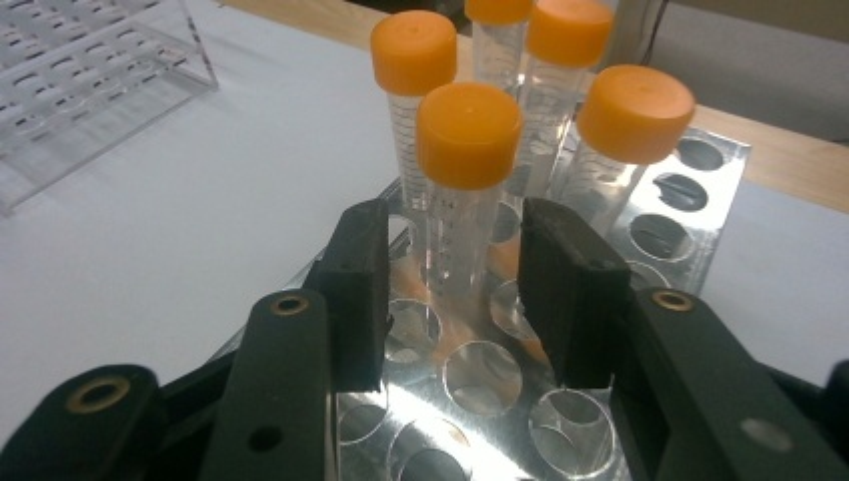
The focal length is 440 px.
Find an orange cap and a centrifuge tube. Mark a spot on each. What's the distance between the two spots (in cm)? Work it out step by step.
Orange cap: at (469, 115), depth ≈ 8.1 cm
Centrifuge tube: at (637, 109), depth ≈ 8.5 cm
Offset across the image ≈ 3.4 cm
Depth offset = 8.5 - 8.1 = 0.4 cm
Distance = √(offset across the image² + depth offset²) = √(3.4² + 0.4²) = 3.4 cm
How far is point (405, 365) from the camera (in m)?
0.111
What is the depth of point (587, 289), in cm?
7.5
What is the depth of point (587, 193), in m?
0.095
